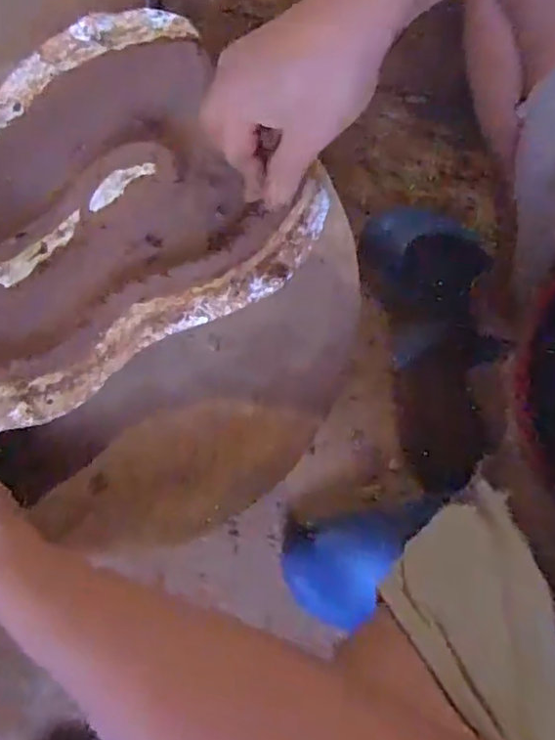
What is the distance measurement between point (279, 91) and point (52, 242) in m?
0.19

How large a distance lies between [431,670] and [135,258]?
296mm

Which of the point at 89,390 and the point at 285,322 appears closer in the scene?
the point at 89,390

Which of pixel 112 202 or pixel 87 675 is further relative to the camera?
pixel 112 202

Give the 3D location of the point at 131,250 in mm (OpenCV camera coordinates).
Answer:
(-102, -83, 391)

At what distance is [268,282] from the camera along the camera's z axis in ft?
1.28

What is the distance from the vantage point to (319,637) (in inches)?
14.72

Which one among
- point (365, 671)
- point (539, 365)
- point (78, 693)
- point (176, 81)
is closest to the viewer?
point (78, 693)

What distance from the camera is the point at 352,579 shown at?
0.40 meters

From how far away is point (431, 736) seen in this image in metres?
0.33

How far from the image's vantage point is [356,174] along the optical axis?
471mm

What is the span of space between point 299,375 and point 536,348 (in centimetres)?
16.8

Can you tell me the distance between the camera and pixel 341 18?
1.075 feet

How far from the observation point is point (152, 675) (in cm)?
33.7

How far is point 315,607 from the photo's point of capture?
387 mm

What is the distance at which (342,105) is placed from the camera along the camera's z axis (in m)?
0.34

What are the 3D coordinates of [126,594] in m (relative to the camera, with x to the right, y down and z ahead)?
(-0.093, 0.132, 0.370)

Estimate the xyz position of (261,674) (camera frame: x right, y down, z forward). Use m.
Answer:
(-0.012, 0.161, 0.350)

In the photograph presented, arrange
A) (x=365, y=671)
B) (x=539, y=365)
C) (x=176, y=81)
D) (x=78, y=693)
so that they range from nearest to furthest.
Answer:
1. (x=78, y=693)
2. (x=365, y=671)
3. (x=176, y=81)
4. (x=539, y=365)

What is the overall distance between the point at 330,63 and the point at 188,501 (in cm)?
30.3

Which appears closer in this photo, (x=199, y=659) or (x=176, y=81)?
(x=199, y=659)

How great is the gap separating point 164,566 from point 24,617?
0.286 ft

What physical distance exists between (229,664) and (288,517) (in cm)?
10.1
